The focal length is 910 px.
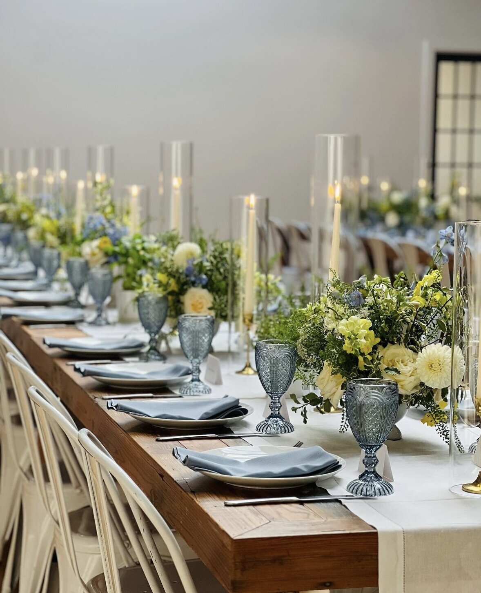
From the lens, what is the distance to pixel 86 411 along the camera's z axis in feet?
6.49

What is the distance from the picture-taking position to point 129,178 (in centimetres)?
892

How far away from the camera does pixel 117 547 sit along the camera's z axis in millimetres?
1901

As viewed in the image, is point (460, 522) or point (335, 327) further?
point (335, 327)

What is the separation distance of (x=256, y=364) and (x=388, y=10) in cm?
903

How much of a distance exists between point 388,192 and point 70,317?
6883 millimetres

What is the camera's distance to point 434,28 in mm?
10078

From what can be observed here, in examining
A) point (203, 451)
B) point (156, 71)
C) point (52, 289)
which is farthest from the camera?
point (156, 71)

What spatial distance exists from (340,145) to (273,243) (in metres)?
0.40

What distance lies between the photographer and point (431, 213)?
8.58m

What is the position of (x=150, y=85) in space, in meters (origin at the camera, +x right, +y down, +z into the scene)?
(-0.89, -2.08, 8.94)

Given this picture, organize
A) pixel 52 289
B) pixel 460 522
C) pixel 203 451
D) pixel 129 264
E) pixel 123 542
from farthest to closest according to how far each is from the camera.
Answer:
1. pixel 52 289
2. pixel 129 264
3. pixel 123 542
4. pixel 203 451
5. pixel 460 522

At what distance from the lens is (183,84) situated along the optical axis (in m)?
9.06

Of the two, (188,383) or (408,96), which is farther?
(408,96)

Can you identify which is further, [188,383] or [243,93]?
[243,93]

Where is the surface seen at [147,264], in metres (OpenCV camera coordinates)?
(-0.31, -0.11, 3.01)

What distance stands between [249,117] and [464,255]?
27.0 feet

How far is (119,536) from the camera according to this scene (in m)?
1.86

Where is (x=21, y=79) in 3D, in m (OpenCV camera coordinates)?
(-2.06, -2.05, 8.59)

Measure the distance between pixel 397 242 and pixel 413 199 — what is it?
190 cm

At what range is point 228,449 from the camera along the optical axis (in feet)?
4.78

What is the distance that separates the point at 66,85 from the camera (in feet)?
28.6

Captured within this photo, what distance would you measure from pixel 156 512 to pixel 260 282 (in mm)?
1093
